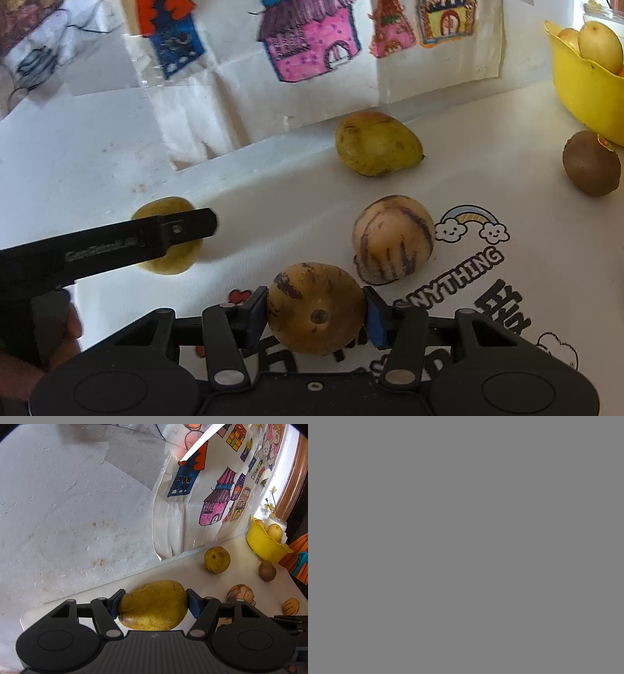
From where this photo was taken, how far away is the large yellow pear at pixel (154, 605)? 11.1 centimetres.
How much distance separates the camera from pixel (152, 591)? 12.2 centimetres.
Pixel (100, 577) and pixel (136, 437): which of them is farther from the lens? Pixel (100, 577).
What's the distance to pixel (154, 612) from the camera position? 10.8 centimetres.
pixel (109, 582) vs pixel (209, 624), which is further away Pixel (109, 582).
